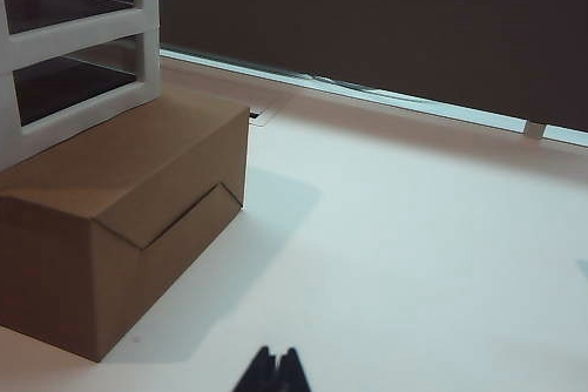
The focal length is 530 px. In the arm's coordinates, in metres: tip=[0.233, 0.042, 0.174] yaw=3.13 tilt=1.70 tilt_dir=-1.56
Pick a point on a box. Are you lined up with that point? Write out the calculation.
Box: pixel (101, 223)
Where the gripper would land if lowered vertically: below the image
Offset right in the image ≈ -0.094 m
Offset up in the image ≈ 0.149 m
Image right, in the arm's axes = (cos(yaw), sin(yaw)) = (cos(3.13), sin(3.13)) = (-1.000, 0.012)
Image up, in the arm's axes = (-sin(yaw), cos(yaw)) = (-0.012, -1.000)
Move = offset right × image right + offset up × image up = -0.094 × (-1.000, 0.012) + 0.149 × (-0.012, -1.000) = (0.092, -0.150) m
Target = tip + move = (0.233, 0.042) + (0.092, -0.150) = (0.325, -0.108) m
Length of the move = √(0.092² + (-0.150)²) = 0.176 m
Lined up (within 0.02 m)? 0.176 ≥ 0.02, so no
